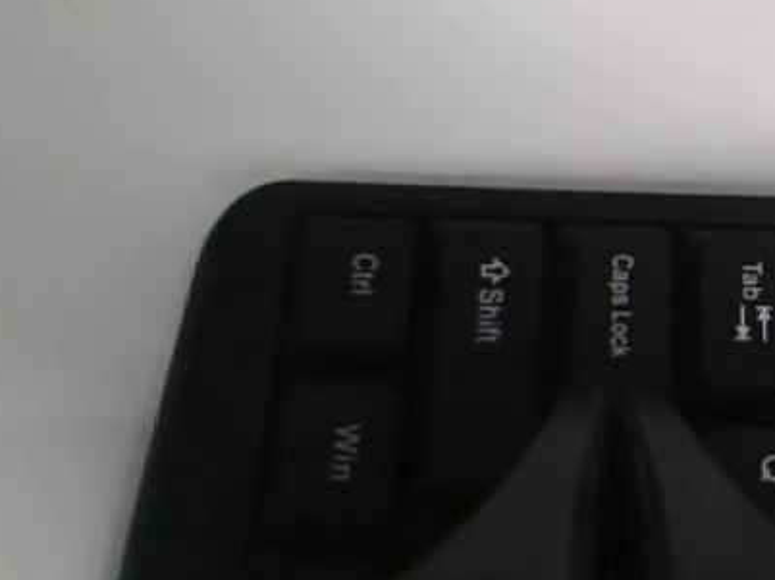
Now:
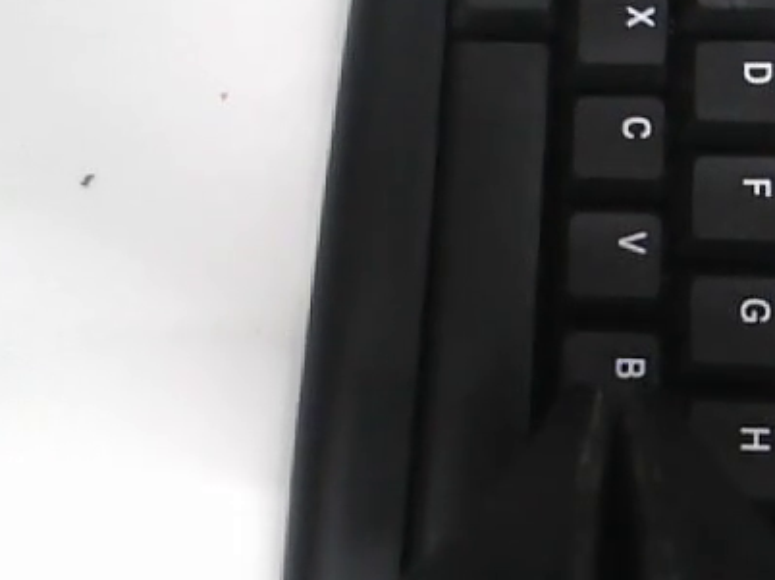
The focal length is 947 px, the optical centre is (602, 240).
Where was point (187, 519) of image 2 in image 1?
out of view
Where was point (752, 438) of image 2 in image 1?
out of view
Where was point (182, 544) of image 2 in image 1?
out of view
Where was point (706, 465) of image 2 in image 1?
on the gripper
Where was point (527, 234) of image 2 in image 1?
out of view
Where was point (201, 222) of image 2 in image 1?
out of view
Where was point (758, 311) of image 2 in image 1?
out of view
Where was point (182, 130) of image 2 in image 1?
out of view
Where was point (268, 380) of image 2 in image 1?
out of view
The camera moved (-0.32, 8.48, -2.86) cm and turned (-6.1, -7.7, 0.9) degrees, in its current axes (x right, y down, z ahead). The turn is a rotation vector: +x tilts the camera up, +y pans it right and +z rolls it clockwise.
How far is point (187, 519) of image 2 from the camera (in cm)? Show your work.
Match in image 1: out of view, so can't triangulate
Depth by eye ≈ 16.1 cm
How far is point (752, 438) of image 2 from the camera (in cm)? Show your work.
Match in image 1: out of view, so can't triangulate
Depth by eye ≈ 13.9 cm
